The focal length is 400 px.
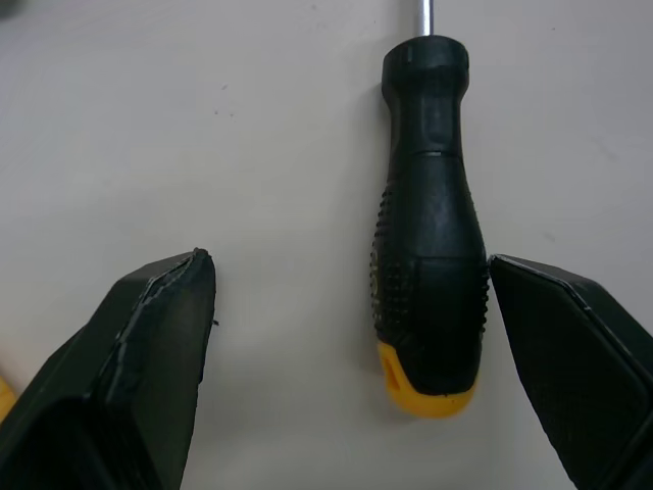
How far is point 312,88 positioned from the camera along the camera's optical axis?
11.0cm

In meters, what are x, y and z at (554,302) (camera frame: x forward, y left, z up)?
(0.071, -0.041, -0.010)

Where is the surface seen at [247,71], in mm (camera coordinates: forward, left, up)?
(110, 22, 47)

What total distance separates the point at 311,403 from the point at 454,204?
59 millimetres

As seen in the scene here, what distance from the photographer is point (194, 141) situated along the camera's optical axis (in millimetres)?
107

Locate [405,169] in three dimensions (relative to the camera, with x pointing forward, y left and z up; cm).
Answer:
(9.4, -1.8, 1.7)

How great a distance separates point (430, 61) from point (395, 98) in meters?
0.012

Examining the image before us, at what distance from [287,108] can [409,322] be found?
0.065m

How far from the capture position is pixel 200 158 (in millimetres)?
106

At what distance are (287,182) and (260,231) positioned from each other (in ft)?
0.049

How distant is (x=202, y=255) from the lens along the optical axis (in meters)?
0.090

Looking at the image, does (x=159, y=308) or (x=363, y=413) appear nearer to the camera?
(x=159, y=308)

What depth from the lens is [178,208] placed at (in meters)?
0.104

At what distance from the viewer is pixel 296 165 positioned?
0.352 feet

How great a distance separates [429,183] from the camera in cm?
9.1

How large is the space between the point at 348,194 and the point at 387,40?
4.5 centimetres

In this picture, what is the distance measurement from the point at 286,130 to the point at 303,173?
13mm

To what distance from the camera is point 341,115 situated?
0.358 feet

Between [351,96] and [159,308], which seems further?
[351,96]

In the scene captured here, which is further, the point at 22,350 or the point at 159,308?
the point at 22,350

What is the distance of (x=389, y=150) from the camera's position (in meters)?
0.108
